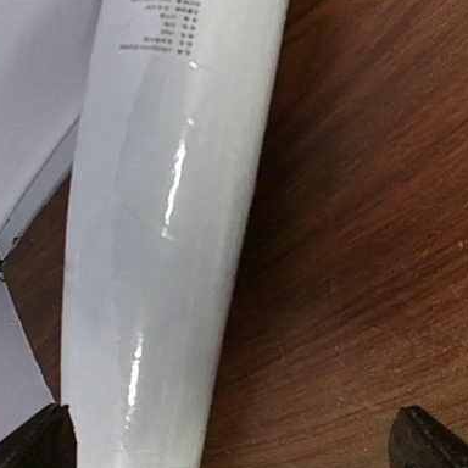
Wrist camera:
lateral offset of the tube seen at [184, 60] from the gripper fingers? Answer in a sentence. I need to move sideways to line up with the tube seen at [184, 60], and the move is 1.4 cm left.
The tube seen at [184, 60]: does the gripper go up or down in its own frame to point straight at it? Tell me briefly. Go up.
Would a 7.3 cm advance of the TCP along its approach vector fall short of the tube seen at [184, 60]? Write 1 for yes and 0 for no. 0
